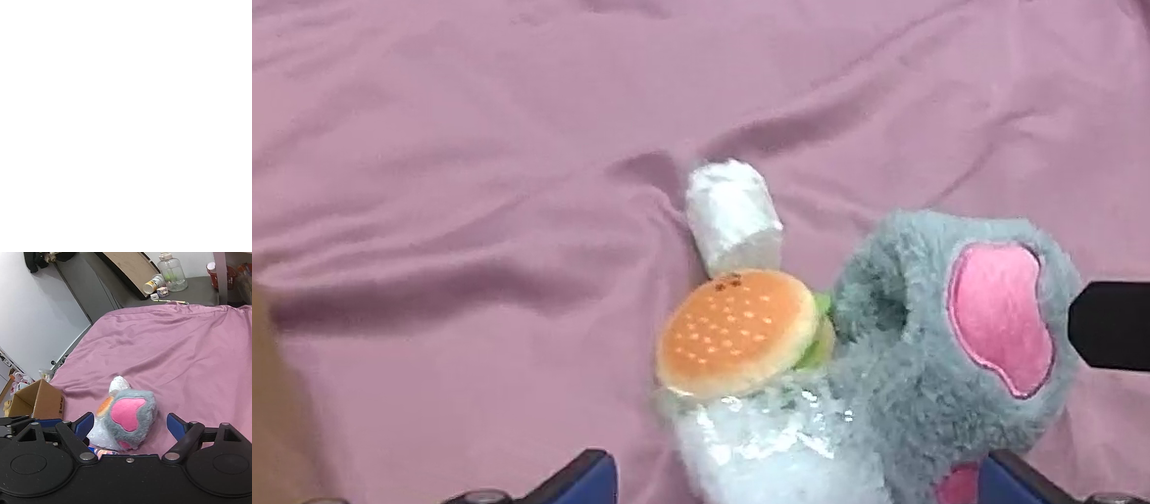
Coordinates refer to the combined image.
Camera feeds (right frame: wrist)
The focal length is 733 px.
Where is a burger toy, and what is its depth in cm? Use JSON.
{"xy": [735, 336], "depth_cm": 22.7}
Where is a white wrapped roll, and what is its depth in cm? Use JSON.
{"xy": [732, 214], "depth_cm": 26.0}
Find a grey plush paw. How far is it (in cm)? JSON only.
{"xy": [956, 351], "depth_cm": 19.8}
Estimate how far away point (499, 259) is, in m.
0.258
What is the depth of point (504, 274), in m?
0.258
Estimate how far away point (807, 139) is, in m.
0.328
